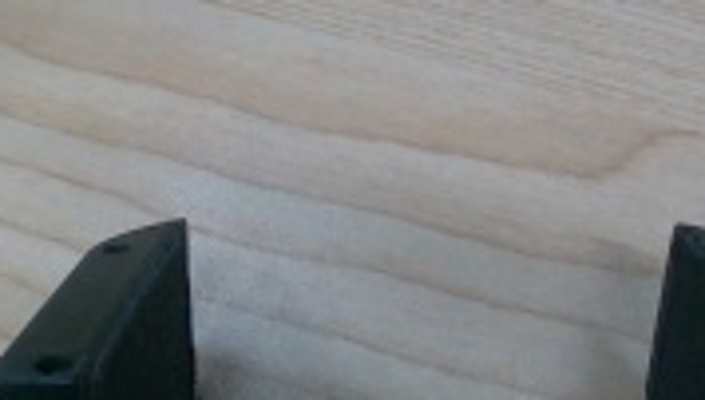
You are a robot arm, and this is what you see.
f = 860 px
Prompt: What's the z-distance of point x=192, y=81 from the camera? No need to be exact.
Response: 5 inches

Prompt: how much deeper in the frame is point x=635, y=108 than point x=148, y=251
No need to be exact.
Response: 2 inches

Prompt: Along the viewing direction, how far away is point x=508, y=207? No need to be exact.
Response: 5 inches

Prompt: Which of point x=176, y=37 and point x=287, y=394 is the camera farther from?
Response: point x=176, y=37

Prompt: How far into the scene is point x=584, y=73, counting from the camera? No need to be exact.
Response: 5 inches

